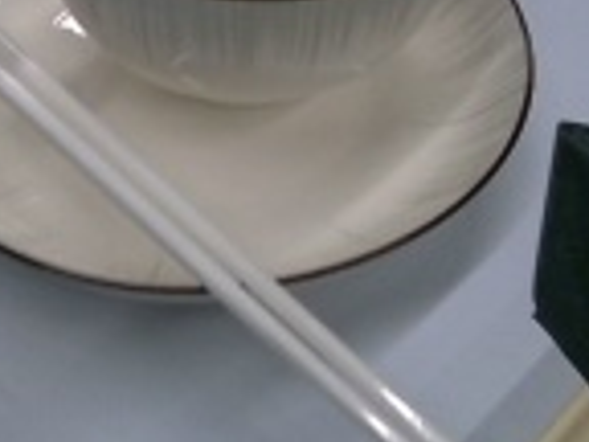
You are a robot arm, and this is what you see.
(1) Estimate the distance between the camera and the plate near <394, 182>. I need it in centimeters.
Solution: 23.9 centimetres from the camera.
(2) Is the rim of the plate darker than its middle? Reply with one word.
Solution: Yes
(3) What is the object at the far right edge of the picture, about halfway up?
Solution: It is a dark green object with angular edges.
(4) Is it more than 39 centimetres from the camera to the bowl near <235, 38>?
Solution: no
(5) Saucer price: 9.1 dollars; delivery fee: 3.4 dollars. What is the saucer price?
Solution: 9.1 dollars
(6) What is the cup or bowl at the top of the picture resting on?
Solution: It is resting on a cream saucer or plate.
